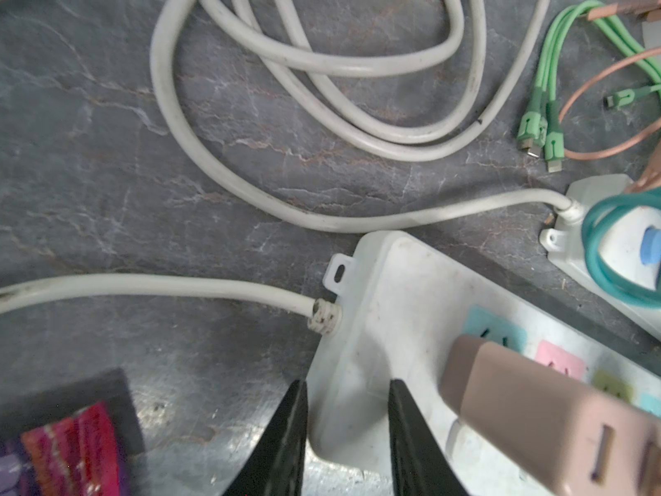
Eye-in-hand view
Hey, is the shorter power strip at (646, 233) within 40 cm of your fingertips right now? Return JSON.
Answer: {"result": true}
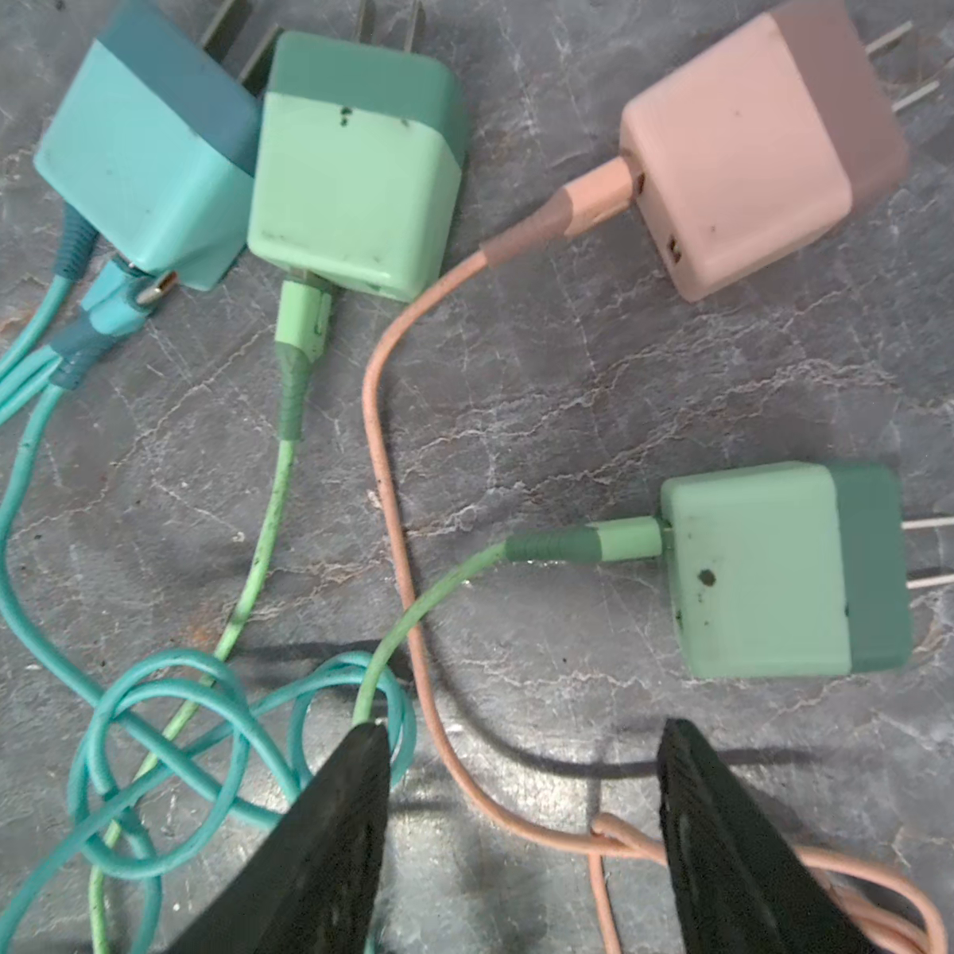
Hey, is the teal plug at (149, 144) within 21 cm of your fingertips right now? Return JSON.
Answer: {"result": true}
